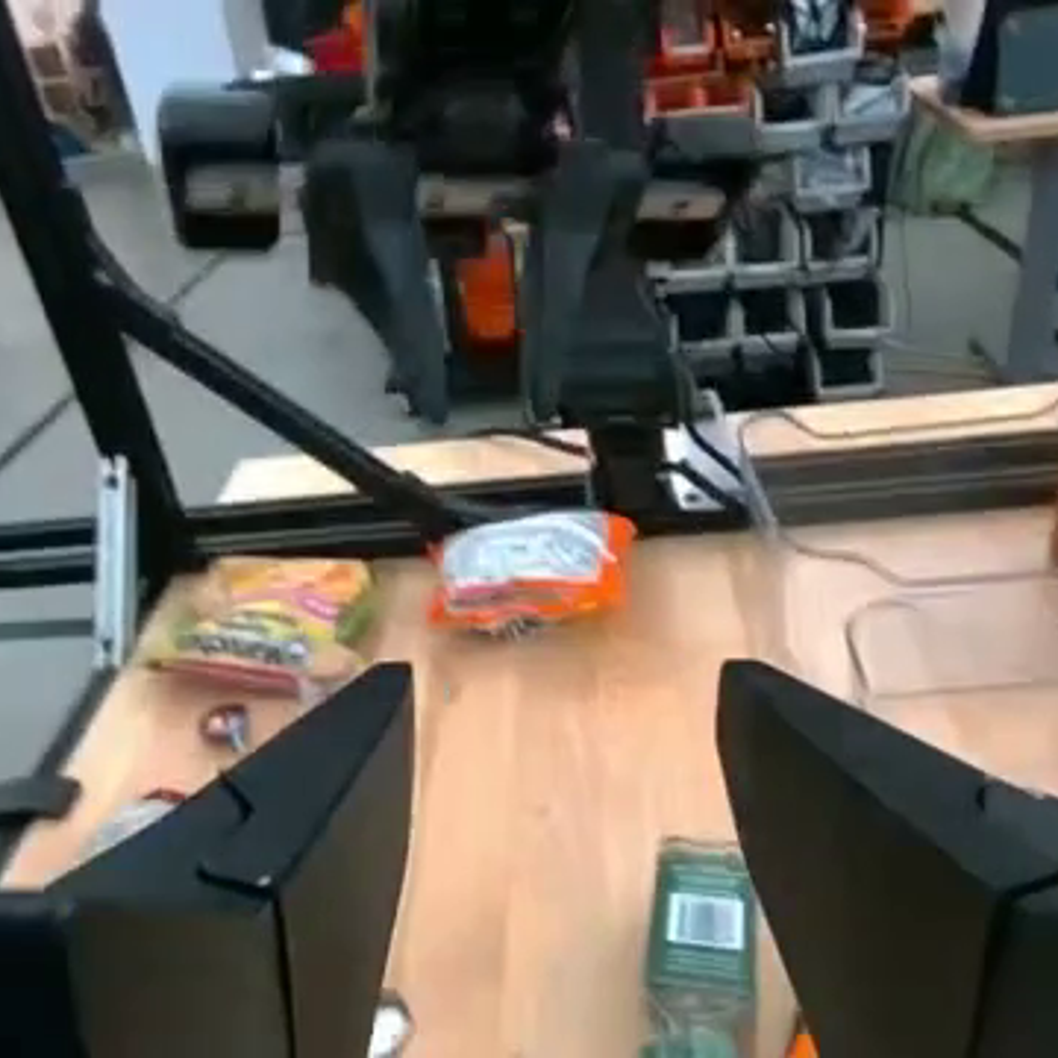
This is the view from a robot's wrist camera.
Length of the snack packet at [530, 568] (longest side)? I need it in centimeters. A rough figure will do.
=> Based on the photo, the length of the snack packet at [530, 568] is estimated at 13 cm.
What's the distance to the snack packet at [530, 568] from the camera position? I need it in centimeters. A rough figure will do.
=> The camera sees the snack packet at [530, 568] at a depth of 61 cm.
